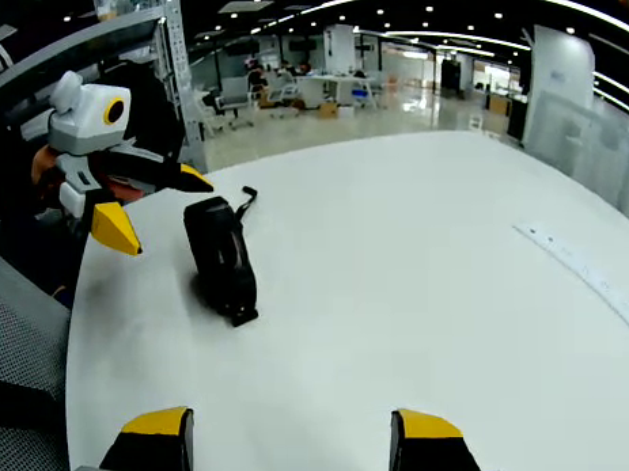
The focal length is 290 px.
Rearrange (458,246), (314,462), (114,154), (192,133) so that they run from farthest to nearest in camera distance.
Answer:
(192,133), (458,246), (114,154), (314,462)

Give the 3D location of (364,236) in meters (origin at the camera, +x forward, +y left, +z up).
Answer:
(0.327, -0.058, -0.001)

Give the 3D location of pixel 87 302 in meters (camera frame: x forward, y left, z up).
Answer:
(0.251, 0.262, -0.069)

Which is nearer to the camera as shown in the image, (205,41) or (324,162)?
(324,162)

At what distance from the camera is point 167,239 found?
0.343m

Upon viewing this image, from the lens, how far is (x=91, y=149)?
18.2 centimetres

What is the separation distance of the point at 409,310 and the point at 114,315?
0.948 feet

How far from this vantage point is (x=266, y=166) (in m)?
0.522

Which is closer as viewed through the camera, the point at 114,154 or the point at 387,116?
the point at 114,154

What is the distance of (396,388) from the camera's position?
0.579ft

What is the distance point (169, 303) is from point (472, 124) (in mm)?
4717

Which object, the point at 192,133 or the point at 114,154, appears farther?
the point at 192,133

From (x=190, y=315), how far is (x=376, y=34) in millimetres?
6376

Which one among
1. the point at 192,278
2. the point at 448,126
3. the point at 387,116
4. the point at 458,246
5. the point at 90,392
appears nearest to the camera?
the point at 90,392

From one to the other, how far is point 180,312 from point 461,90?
21.266ft

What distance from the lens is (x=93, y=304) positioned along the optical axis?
0.809 ft

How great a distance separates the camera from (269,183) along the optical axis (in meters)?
0.455

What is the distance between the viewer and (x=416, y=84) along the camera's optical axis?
4.972 m

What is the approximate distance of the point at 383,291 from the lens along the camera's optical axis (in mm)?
256

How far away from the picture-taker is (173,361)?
0.643ft

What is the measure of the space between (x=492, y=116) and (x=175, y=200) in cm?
555.1

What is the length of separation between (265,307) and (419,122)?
4240 mm

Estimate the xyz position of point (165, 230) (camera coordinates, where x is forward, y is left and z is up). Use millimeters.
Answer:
(363, 207, 12)
